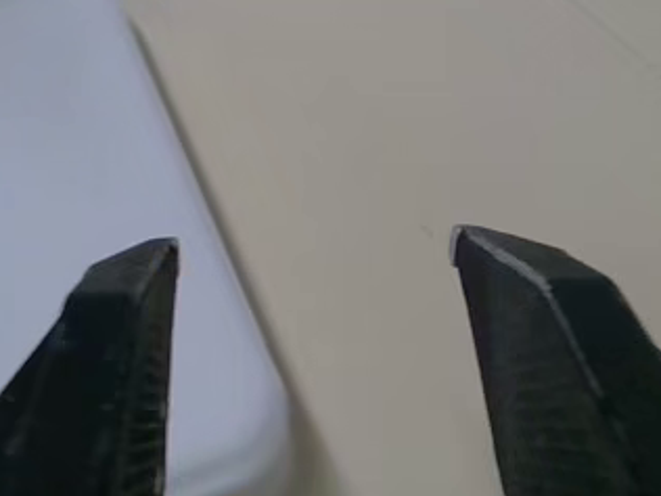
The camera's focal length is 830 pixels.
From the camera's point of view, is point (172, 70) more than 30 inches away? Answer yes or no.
no
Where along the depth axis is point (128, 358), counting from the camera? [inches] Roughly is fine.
3 inches
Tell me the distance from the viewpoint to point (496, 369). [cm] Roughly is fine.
9 centimetres
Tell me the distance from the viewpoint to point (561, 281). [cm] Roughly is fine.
8 centimetres
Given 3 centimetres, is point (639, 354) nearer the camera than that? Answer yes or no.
no
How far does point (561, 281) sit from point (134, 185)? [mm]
177 millimetres
